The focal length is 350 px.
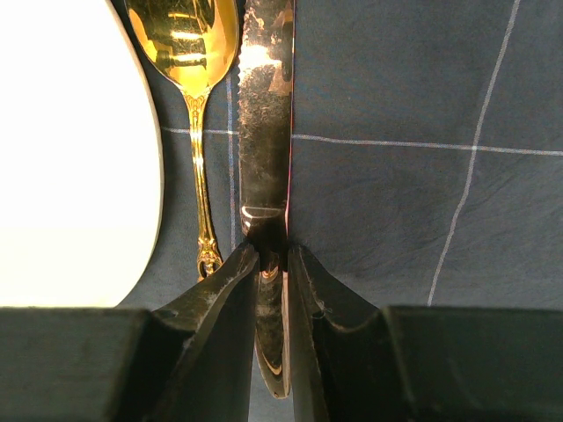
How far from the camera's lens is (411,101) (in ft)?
0.382

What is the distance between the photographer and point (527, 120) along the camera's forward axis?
0.376 ft

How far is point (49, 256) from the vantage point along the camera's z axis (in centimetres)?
15.7

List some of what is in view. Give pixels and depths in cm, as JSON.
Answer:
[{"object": "dark grey gridded cloth", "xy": [397, 88], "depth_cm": 11.5}, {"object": "round cream plate", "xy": [70, 149], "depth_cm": 13.2}, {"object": "gold spoon", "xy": [185, 35], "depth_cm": 10.2}, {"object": "gold metal knife", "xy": [266, 114], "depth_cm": 12.0}]

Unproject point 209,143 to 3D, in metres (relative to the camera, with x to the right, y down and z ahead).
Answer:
(-0.027, -0.025, 0.132)

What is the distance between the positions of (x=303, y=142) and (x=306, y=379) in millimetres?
82

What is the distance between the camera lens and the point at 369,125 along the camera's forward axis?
121 mm

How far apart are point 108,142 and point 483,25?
0.132 meters

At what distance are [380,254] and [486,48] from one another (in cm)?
8.2

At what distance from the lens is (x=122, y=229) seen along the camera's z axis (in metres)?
0.144

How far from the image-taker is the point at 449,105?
11.5 centimetres

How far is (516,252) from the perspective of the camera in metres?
0.136

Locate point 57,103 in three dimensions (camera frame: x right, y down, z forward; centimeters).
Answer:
(-8.1, -3.8, 12.5)

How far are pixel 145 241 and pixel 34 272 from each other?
0.213 ft

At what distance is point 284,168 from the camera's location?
0.129m

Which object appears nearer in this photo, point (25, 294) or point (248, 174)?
point (248, 174)

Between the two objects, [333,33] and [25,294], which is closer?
[333,33]
